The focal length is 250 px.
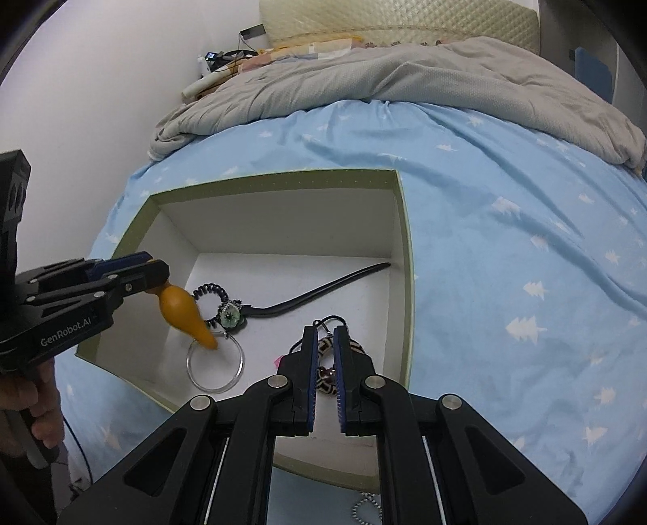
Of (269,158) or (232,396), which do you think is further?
(269,158)

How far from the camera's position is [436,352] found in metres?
0.182

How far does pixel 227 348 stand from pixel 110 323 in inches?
5.60

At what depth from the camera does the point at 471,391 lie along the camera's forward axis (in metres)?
0.157

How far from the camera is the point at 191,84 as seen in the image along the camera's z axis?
106.8 cm

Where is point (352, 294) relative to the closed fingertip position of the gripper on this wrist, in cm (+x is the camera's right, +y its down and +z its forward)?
(2.8, -1.4, 9.9)

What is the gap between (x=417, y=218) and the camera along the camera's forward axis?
0.258 m

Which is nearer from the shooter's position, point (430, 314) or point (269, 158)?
point (430, 314)

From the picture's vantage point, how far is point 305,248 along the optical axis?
0.247 m

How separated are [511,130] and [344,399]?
553 mm

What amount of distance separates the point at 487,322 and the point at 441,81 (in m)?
0.481

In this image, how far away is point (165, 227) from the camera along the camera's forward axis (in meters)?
0.234

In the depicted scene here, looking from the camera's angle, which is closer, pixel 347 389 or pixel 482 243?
pixel 347 389

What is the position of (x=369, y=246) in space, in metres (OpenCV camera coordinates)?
(0.045, -0.022, 0.226)

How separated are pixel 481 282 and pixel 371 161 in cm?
21.5

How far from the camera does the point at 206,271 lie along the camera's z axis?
276 mm

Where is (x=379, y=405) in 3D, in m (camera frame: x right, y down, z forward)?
(0.018, 0.042, 0.068)

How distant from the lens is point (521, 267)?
0.652 ft

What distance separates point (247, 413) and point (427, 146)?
0.396 metres

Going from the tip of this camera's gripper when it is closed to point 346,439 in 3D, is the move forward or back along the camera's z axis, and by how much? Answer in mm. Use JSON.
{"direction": "forward", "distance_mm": 32}

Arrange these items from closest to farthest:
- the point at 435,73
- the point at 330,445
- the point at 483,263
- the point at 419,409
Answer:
1. the point at 419,409
2. the point at 330,445
3. the point at 483,263
4. the point at 435,73

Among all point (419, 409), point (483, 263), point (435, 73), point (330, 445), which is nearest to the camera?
point (419, 409)

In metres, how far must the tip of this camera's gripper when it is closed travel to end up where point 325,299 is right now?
0.102

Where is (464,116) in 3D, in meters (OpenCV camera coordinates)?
(0.286, -0.306, 0.364)

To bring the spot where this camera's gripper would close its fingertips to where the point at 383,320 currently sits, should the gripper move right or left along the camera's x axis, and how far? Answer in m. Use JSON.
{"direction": "right", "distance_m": 0.054}

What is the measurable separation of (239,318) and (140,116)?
1.304 meters

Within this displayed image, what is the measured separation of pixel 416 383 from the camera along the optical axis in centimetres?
17.3
